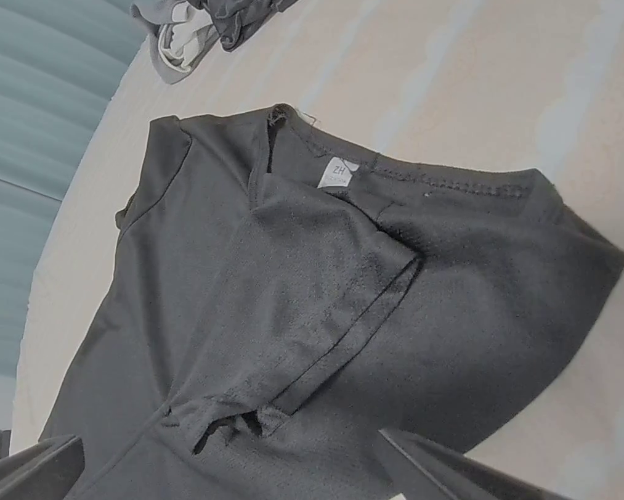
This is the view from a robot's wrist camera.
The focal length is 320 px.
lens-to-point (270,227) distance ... 17 centimetres
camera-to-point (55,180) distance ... 129 centimetres
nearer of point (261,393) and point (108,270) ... point (261,393)
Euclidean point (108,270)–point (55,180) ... 145 centimetres
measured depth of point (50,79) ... 106 centimetres
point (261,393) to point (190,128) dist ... 25 centimetres
